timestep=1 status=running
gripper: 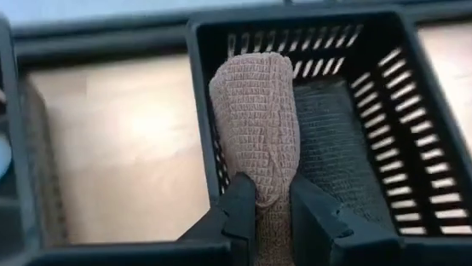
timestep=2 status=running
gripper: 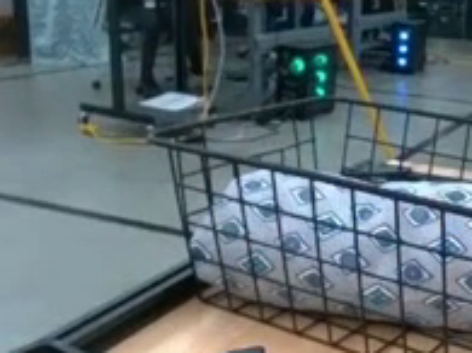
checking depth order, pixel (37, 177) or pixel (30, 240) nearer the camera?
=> Pixel (30, 240) is closer.
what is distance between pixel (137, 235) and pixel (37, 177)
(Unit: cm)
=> Somewhere around 92.1 centimetres.
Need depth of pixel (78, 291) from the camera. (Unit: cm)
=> It's about 258.5 centimetres away.
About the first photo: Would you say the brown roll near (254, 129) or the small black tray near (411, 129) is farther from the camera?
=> The small black tray.
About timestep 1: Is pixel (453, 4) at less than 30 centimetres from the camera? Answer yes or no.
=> Yes
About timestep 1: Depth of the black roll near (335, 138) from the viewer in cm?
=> Around 16.7 centimetres.
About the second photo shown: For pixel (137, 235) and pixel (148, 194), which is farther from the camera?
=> I'd go with pixel (148, 194).
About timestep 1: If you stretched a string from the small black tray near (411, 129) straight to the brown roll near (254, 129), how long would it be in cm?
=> Roughly 9.9 centimetres in a straight line.
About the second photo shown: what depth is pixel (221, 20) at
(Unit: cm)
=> 453.7 centimetres, roughly.
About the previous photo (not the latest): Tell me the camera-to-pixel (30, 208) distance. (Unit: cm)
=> Close to 9.3 centimetres.
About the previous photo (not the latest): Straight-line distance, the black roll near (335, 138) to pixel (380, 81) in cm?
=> approx 4.2 centimetres
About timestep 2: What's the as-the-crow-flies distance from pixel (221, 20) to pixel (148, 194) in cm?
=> Around 137.7 centimetres, point to point.
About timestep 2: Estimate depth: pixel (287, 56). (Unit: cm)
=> I'd estimate 521.9 centimetres.
